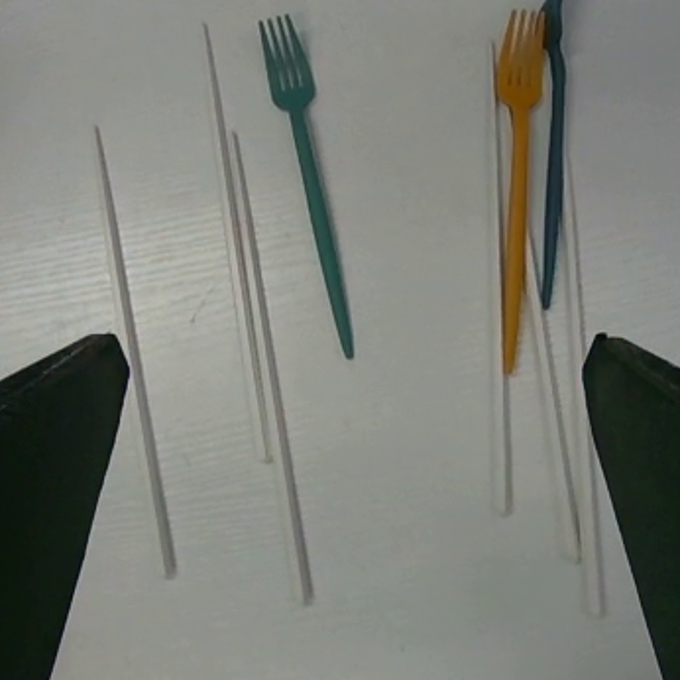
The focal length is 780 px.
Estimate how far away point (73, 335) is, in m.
0.40
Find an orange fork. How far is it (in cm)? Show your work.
Location: (519, 71)
Opposite edges: (509, 372), (522, 11)
Span in the image = √((522 - 509)² + (372 - 11)²) = 361 px
Real span ≈ 18.3 cm
Depth = focal length · real span / span in the image = 780 · 18.3 / 361 = 39.5 cm
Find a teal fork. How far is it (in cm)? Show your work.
Location: (291, 89)
Opposite edges: (278, 19), (346, 356)
Span in the image = √((346 - 278)² + (356 - 19)²) = 344 px
Real span ≈ 18.2 cm
Depth = focal length · real span / span in the image = 780 · 18.2 / 344 = 41.3 cm
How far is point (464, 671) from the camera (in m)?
0.34
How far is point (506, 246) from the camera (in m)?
0.38
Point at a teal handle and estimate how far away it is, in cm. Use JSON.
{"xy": [313, 189], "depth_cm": 39.1}
